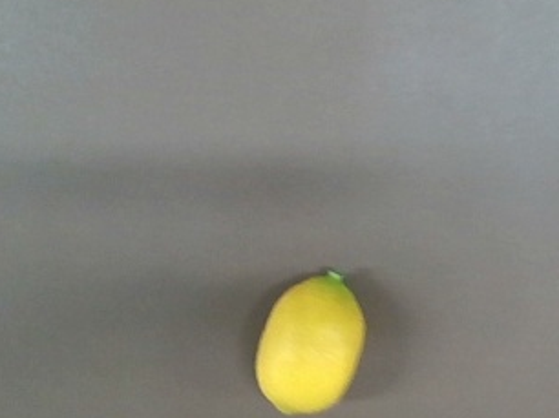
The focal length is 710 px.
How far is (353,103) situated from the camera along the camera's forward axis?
1.488 feet

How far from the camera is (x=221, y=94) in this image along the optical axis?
471mm

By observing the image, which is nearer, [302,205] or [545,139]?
[545,139]

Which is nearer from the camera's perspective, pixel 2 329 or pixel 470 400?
pixel 470 400

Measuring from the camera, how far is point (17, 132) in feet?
1.654

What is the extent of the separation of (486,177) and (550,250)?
0.064 metres

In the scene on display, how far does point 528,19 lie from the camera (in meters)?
0.422

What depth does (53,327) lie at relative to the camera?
0.521 metres

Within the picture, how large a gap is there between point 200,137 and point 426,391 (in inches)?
8.96

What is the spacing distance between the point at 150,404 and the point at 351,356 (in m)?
0.165

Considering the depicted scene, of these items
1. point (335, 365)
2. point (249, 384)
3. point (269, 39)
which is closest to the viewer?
point (335, 365)

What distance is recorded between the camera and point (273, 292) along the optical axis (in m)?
0.485

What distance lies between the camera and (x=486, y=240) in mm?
449

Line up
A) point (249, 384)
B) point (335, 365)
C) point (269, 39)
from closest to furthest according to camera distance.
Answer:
point (335, 365) → point (269, 39) → point (249, 384)

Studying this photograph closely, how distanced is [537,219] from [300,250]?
0.517 ft

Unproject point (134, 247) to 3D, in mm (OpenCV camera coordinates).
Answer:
(-95, 26, 500)

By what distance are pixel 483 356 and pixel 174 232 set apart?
0.732 feet

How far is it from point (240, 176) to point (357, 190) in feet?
0.255

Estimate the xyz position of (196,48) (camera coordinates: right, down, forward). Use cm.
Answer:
(-5.2, -10.4, 47.0)

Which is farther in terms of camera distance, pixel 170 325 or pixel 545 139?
pixel 170 325

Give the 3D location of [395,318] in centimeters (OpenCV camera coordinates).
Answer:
(7.8, 7.3, 47.0)

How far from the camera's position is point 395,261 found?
18.26 inches

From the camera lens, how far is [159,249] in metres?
0.496
